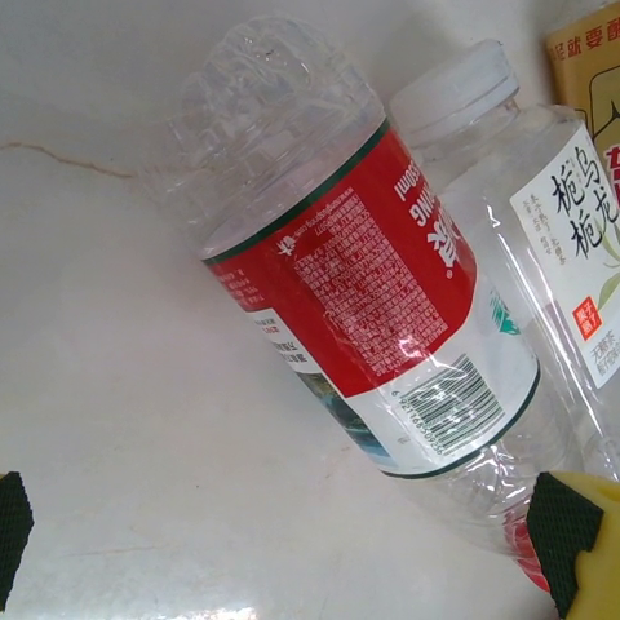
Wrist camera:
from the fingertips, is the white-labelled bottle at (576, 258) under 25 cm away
yes
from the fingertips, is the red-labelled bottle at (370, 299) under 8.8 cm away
yes
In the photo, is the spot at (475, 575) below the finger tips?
yes
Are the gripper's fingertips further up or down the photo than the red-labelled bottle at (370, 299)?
down
